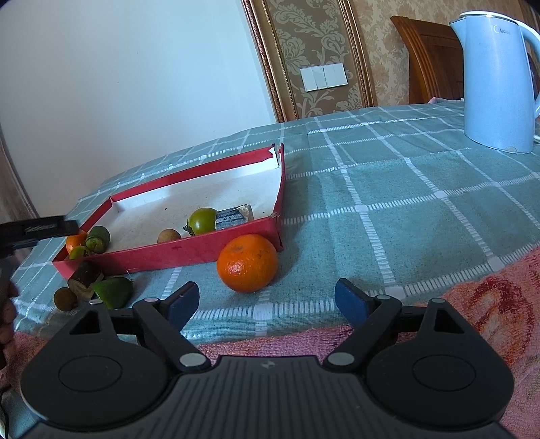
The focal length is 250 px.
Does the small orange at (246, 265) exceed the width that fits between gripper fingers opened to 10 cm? nope
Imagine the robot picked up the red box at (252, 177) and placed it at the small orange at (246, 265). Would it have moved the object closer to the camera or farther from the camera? closer
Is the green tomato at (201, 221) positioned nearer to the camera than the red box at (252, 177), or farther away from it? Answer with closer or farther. closer
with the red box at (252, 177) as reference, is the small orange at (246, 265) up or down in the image down
